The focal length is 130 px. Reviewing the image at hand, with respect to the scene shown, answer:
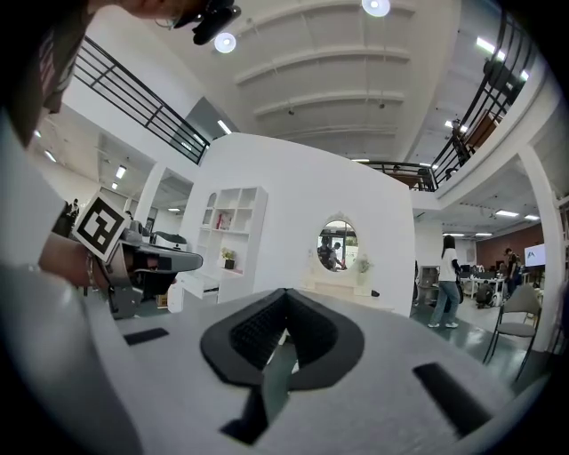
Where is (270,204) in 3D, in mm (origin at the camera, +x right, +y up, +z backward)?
(-221, 271, -1847)

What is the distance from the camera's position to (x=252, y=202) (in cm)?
176.5

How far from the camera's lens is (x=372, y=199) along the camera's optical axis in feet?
4.63

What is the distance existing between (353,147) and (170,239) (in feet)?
22.58

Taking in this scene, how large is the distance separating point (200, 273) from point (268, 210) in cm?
115.1

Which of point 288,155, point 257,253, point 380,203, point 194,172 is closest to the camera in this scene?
point 380,203

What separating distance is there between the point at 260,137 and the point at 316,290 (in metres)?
2.81

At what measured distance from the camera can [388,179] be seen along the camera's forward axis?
1.42 metres

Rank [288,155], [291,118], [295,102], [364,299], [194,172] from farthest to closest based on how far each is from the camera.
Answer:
1. [291,118]
2. [295,102]
3. [194,172]
4. [288,155]
5. [364,299]

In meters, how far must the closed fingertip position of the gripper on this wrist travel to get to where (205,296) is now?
1.26

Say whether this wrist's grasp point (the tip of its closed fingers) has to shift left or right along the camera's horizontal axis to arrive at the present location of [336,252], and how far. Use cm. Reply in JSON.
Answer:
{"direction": "right", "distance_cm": 56.0}

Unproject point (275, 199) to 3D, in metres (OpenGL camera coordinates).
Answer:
(-0.159, 0.346, -1.844)

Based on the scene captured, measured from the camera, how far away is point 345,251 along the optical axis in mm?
1377

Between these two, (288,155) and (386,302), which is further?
(288,155)

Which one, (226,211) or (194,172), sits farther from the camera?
(194,172)

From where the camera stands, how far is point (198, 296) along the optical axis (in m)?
0.94

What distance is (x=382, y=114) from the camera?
11.035 ft

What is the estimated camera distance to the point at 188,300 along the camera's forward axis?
126.4cm

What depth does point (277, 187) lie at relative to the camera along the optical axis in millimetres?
1881

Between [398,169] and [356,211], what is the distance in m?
3.10

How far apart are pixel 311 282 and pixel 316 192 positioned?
1.07 meters

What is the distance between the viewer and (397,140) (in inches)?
149.64

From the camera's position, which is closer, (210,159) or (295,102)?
(210,159)

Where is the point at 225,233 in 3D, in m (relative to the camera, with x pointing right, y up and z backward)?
(-0.934, -0.140, -1.932)

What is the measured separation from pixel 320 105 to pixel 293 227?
4938 mm

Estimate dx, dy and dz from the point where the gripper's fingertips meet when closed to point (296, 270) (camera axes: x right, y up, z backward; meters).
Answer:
(0.122, -0.481, -1.375)

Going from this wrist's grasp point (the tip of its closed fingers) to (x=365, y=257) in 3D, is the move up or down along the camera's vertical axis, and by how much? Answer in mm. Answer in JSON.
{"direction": "down", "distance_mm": 297}
